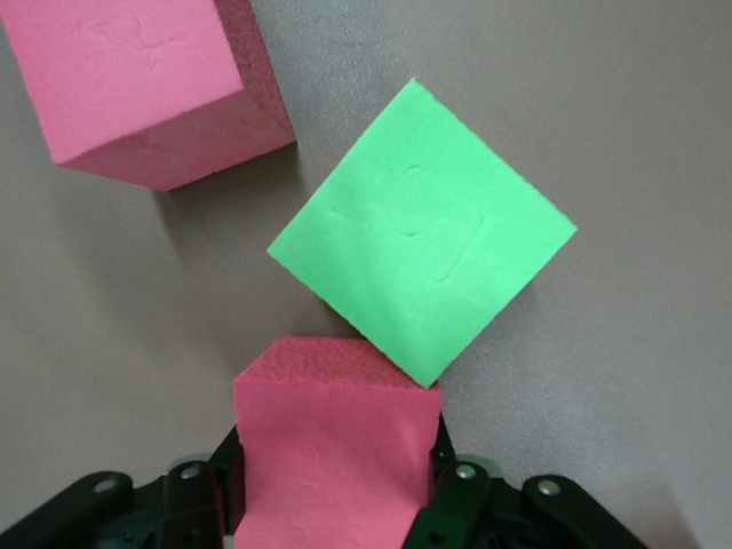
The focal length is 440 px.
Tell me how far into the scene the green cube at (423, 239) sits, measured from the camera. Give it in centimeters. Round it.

About 12 cm

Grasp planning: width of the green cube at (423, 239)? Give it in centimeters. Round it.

About 6 cm

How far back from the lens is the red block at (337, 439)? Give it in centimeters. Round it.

About 13 cm

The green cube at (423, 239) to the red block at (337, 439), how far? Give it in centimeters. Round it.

About 6 cm

